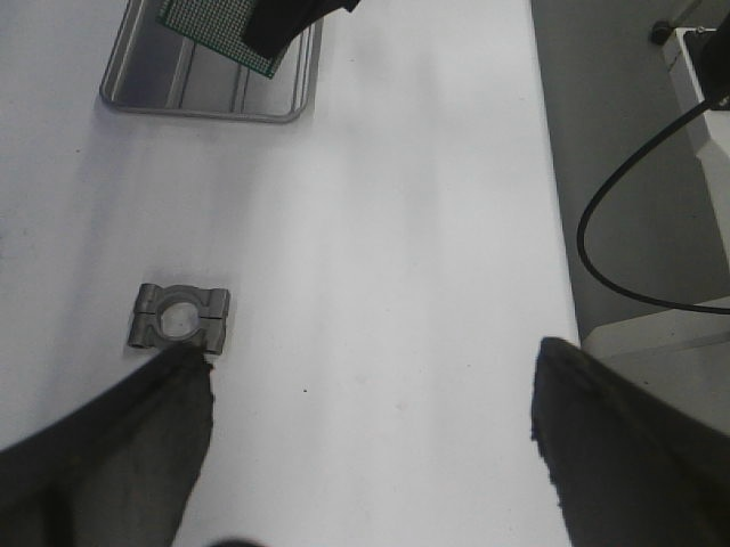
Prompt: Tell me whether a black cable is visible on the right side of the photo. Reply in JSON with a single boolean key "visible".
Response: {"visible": true}

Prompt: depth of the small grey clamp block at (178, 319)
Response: The range from the camera to the small grey clamp block at (178, 319) is 335 millimeters.

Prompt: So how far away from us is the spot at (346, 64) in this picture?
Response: From the viewpoint of this photo, the spot at (346, 64) is 438 millimeters away.

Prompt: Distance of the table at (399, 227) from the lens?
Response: Relative to the camera, the table at (399, 227) sits at a depth of 376 millimeters.

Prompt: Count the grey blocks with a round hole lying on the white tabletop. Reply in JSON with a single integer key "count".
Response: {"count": 1}

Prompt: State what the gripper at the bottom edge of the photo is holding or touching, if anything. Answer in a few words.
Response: Nothing

